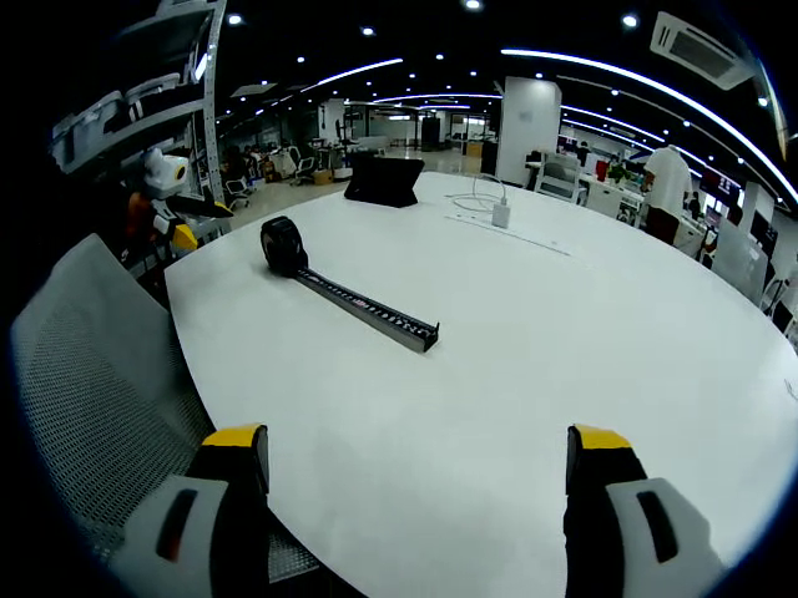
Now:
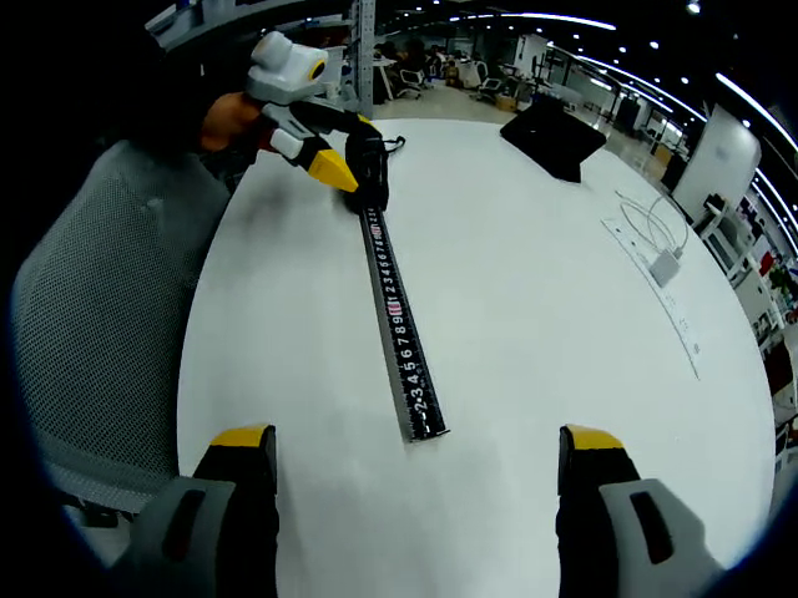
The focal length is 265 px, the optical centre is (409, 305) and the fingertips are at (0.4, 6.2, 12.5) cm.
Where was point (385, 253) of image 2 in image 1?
[335, 288]
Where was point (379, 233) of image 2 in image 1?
[317, 280]
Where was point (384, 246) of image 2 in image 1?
[330, 284]
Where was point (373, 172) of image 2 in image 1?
[294, 241]
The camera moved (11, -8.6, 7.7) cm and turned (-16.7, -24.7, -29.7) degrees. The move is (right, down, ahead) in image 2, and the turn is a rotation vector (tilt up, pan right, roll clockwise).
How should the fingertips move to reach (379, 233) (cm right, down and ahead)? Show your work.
Same point in image 1: (317, 280)
Lens distortion: small
Without the rotation = (317, 280) rotated by (16.7, 24.7, 29.7) degrees = (474, 187)
Parallax in x = 474 - 379 = 95 px
Pixels from centre = 474 - 409 = 65 px
Depth = (focal length · move right - pixels from centre · move ahead) / parallax = (265 · 11 - 65 · 7.7) / 95 = (2915 - 500.5) / 95 = 2414.5 / 95 = 25.4 cm
Right of the camera ≈ -3.0 cm
Down from the camera ≈ -7.1 cm
From the fingertips = (right, down, depth) - fingertips = (-3.0, -7.1, 25.4) - (0.4, 6.2, 12.5) = (-3.4, -13.3, 12.9) cm
Between the fingers? no
